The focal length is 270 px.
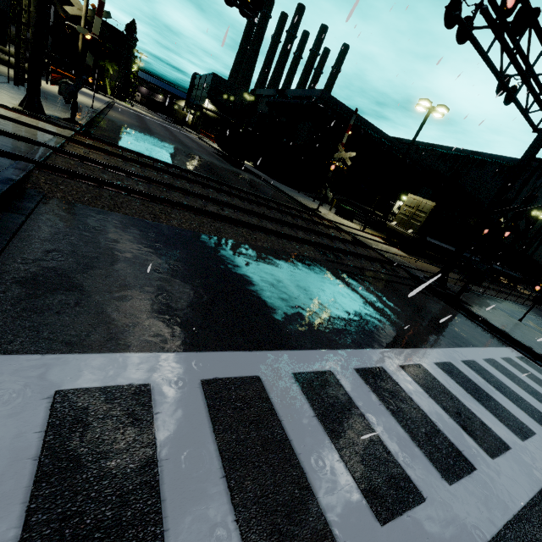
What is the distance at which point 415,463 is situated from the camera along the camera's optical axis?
11.4 ft

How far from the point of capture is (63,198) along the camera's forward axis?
6031 millimetres

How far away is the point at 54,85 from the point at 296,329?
36627 millimetres

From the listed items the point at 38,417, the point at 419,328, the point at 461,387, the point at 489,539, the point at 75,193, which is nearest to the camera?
the point at 38,417

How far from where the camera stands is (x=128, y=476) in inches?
86.0

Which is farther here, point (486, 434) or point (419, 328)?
point (419, 328)

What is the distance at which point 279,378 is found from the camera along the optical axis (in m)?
3.85

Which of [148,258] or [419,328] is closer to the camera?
[148,258]

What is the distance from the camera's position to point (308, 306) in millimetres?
6328

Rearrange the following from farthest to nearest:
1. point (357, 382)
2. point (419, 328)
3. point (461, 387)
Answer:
point (419, 328)
point (461, 387)
point (357, 382)

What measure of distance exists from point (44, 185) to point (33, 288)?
3.90 metres

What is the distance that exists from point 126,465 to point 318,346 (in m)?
3.44

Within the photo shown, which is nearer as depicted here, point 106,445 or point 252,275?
point 106,445

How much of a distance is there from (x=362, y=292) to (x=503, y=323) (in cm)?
846

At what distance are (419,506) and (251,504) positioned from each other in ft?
6.51

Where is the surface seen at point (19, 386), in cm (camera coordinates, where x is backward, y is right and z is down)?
(-244, -226, 104)

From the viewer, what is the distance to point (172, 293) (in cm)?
462

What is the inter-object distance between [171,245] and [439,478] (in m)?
6.18

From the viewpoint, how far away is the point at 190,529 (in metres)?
2.05

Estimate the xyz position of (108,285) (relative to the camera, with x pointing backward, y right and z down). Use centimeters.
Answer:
(-414, -248, 23)

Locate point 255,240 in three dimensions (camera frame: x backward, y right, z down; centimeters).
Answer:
(-902, -52, -100)

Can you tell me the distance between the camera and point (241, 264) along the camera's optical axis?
691 cm

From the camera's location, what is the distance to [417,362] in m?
6.01
